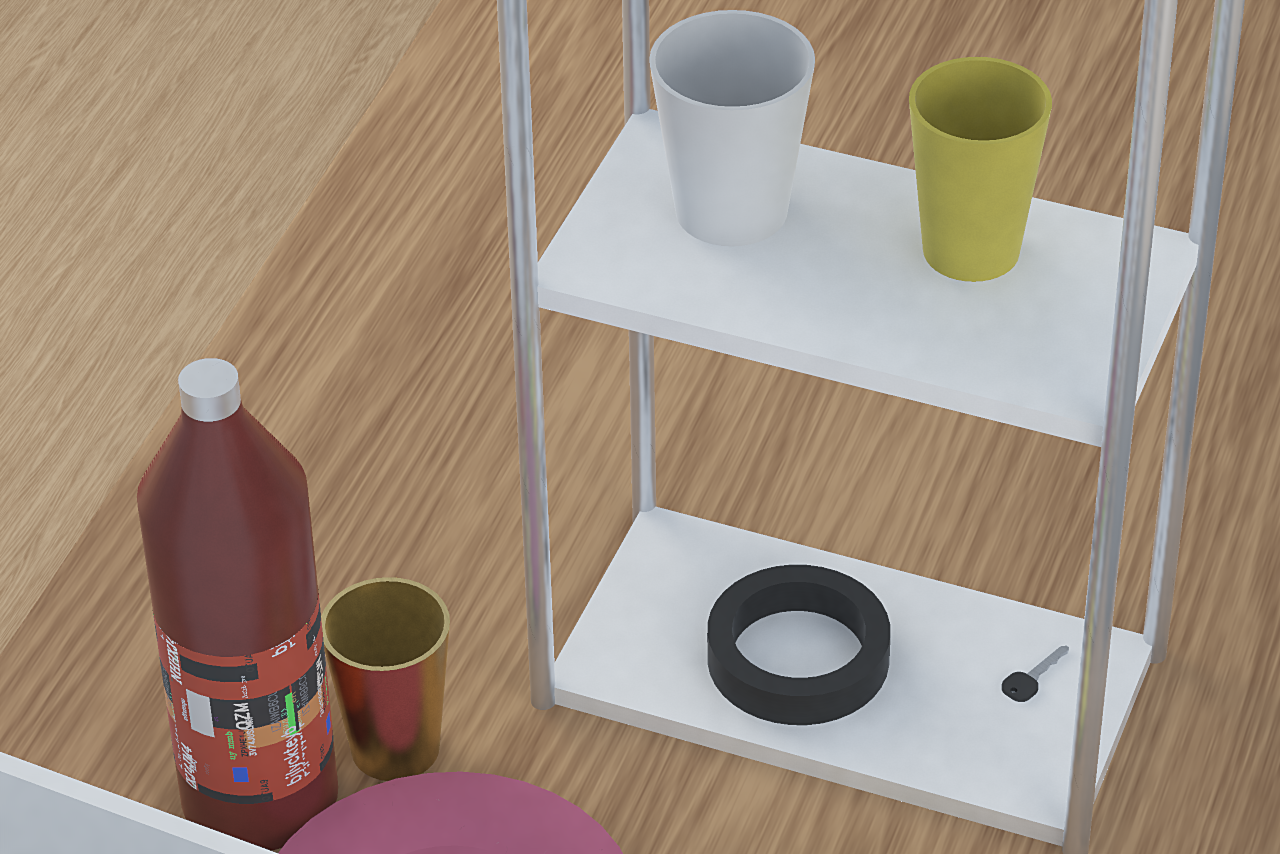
Q: Tell me the distance from the viewpoint to the bottle at (237, 617). Report lengths in feet. A rough figure will do. Reply in plain English.
A: In camera coordinates, the bottle at (237, 617) has a depth of 6 feet.
Q: Given 10 feet, is the cup at (389, 673) nearer the camera than that?
A: Yes.
Q: Ranking the surface at (1230, 106) and the surface at (627, 571) by distance from the camera, which comes out farther? Reply in plain English.
A: For the surface at (1230, 106) versus the surface at (627, 571), the deeper object is the surface at (627, 571).
Q: how far is the surface at (1230, 106) from the cup at (389, 673) in real life
Report lengths in feet. A rough figure will do. Reply in plain English.
A: The direct distance between the cup at (389, 673) and the surface at (1230, 106) works out to 2 feet.
Q: Estimate depth: the surface at (735, 590). Report lengths in feet. A rough figure will do. Reply in plain English.
A: The depth at the surface at (735, 590) is 7 feet.
